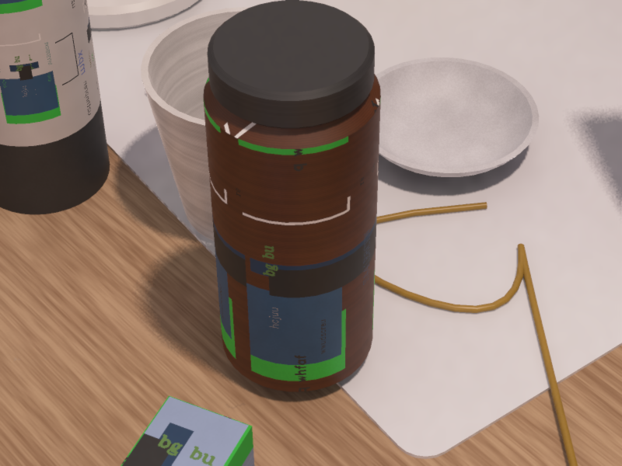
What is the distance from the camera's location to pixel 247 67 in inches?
17.83

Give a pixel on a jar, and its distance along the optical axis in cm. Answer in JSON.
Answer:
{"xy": [294, 191], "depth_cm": 46.7}

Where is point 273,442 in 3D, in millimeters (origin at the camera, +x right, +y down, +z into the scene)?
(-14, 80, 530)

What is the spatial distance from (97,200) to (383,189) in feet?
0.426

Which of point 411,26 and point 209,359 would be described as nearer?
point 209,359

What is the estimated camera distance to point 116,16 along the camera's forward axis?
0.716 m

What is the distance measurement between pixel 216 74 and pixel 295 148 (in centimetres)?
3.5

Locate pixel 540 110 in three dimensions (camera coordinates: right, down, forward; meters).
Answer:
(0.111, -0.059, 0.673)

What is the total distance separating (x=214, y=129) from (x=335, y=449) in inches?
5.43

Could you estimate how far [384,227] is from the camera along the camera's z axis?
0.614 meters

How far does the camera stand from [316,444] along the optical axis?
1.737 ft

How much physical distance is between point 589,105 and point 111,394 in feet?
0.914

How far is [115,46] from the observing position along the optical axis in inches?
28.11

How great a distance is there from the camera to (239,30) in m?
0.468

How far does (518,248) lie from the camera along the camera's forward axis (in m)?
0.601

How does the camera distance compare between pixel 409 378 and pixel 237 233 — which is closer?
pixel 237 233

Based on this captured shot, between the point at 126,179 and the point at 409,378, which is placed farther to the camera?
the point at 126,179

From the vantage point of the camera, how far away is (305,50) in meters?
0.459
